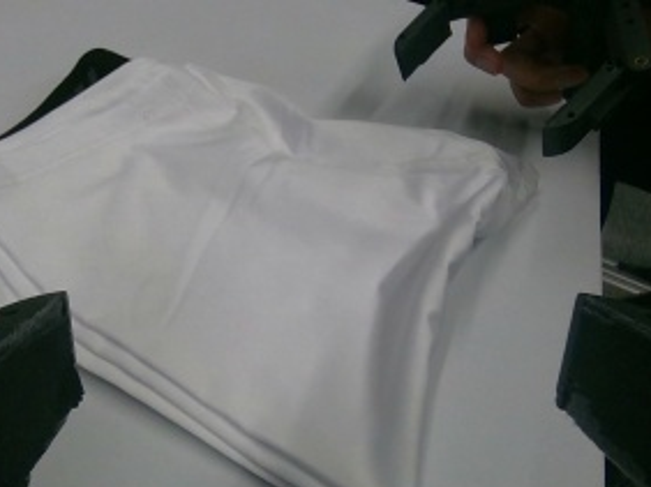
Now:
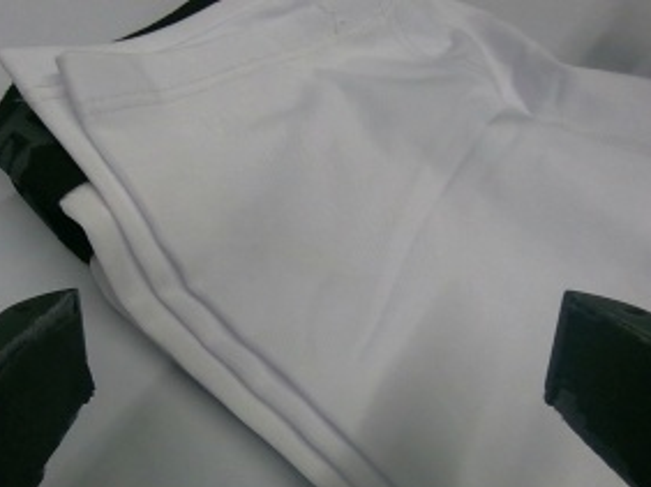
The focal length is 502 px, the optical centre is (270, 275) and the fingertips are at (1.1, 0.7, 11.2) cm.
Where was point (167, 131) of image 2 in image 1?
[25, 202]
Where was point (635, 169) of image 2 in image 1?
[352, 181]
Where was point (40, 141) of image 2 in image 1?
out of view
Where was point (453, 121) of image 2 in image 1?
[231, 166]
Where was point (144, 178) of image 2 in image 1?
[10, 235]
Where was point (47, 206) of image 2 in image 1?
out of view
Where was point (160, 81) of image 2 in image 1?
[15, 170]
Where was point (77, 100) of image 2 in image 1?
out of view
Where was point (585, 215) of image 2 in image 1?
[318, 215]
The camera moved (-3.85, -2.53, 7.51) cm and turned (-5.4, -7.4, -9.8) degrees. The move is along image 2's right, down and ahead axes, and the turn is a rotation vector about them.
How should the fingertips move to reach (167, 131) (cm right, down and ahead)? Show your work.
Match in image 1: (25, 202)
Lens distortion: small
With the camera's turn undone = (25, 202) rotated by (5.4, 7.4, 9.8) degrees = (116, 124)
Parallax in x = 116 - 167 = -51 px
Pixels from centre = 116 - 270 = -154 px
Depth = (focal length * move right - pixels from centre * move ahead) / parallax = (502 * (-3.85) - (-154) * 7.51) / (-51) = (-1932.7 - (-1156.54)) / (-51) = -776.16 / (-51) = 15.2 cm
Right of the camera = (x - centre x) * depth / focal length = (167 - 270) * 15.2 / 502 = -3.1 cm
Down from the camera = (y - centre y) * depth / focal length = (131 - 275) * 15.2 / 502 = -4.4 cm
From the fingertips = (right, down, depth) - fingertips = (-3.1, -4.4, 15.2) - (1.1, 0.7, 11.2) = (-4.2, -5.1, 4.0) cm
Is that point where the fingertips would close? no
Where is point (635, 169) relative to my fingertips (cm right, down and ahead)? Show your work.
Match in image 1: (352, 181)
Lens distortion: small
With the camera's turn undone = (352, 181) rotated by (5.4, 7.4, 9.8) degrees = (443, 149)
Parallax in x = 443 - 635 = -192 px
Pixels from centre = 443 - 270 = 173 px
Depth = (focal length * move right - pixels from centre * move ahead) / parallax = (502 * (-3.85) - 173 * 7.51) / (-192) = (-1932.7 - 1299.23) / (-192) = -3231.93 / (-192) = 16.8 cm
Right of the camera: about 12.4 cm
Down from the camera: about -3.6 cm
From the fingertips = (right, down, depth) - fingertips = (12.4, -3.6, 16.8) - (1.1, 0.7, 11.2) = (11.3, -4.3, 5.6) cm
Is that point where the fingertips would close? no
